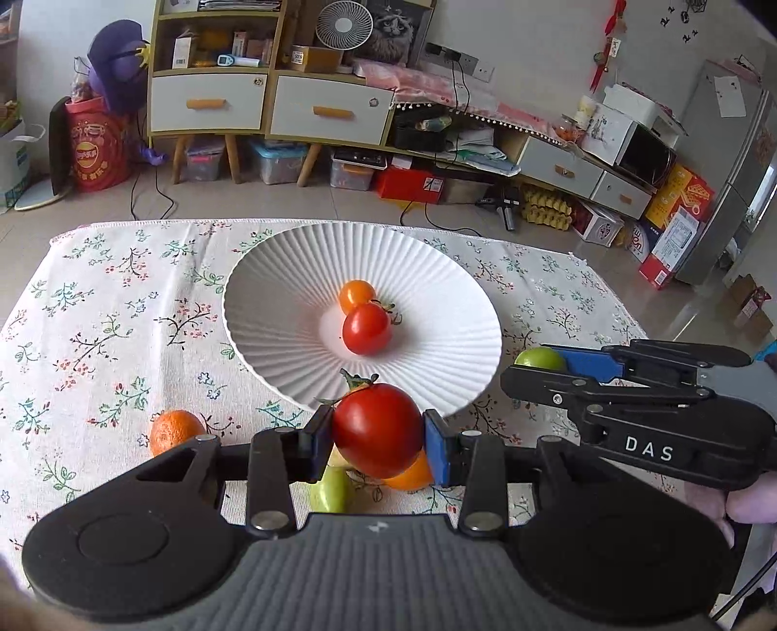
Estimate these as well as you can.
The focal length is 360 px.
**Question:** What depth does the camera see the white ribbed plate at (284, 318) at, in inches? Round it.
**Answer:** 10in

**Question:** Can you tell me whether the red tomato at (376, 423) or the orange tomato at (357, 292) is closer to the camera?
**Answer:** The red tomato

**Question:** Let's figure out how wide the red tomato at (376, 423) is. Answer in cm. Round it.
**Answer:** 3cm

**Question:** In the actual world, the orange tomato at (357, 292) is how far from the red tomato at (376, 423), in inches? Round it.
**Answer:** 6in

